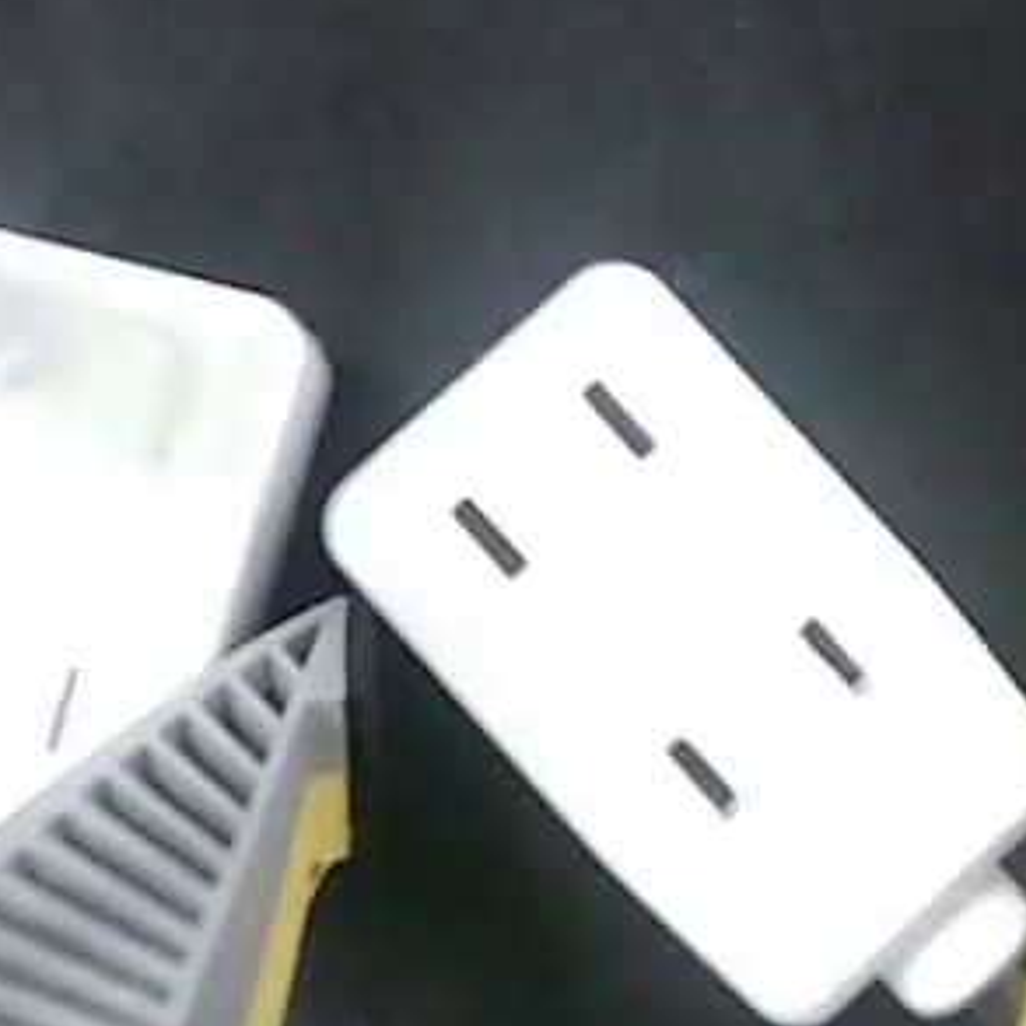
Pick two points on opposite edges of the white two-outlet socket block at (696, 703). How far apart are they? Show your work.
True size: about 3.1 cm
Edges: (568, 819), (889, 532)
Apparent size = sqrt((889 - 568)^2 + (819 - 532)^2) = 431 px
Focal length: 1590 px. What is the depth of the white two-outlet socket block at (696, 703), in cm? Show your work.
Distance from the camera = focal length * true size / apparent size = 1590 * 3.1 / 431 = 11.4 cm
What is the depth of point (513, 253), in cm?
11.9
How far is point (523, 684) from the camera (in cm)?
11.4
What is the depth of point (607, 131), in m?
0.120
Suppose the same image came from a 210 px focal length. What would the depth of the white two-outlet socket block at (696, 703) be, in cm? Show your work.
Distance from the camera = focal length * true size / apparent size = 210 * 3.1 / 431 = 1.5 cm
